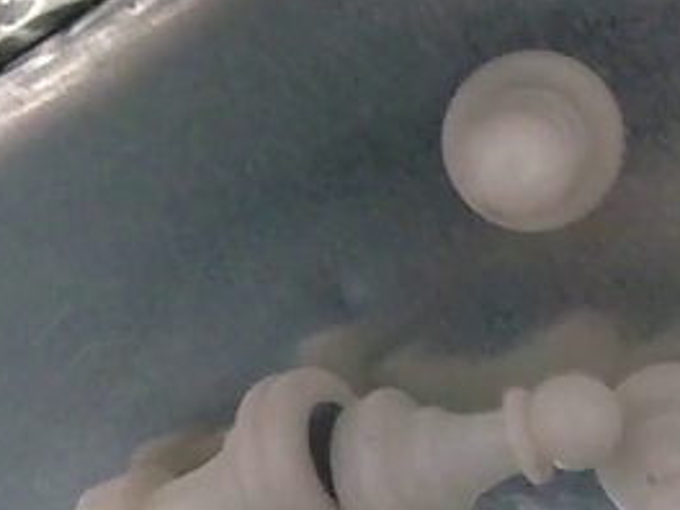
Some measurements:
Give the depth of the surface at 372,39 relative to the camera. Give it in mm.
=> Approximately 97mm
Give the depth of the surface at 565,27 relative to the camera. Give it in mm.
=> Approximately 92mm
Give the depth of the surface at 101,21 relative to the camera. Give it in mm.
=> Approximately 100mm
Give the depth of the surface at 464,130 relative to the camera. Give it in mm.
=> Approximately 88mm
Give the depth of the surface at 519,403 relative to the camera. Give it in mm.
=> Approximately 85mm
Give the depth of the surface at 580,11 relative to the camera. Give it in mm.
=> Approximately 91mm
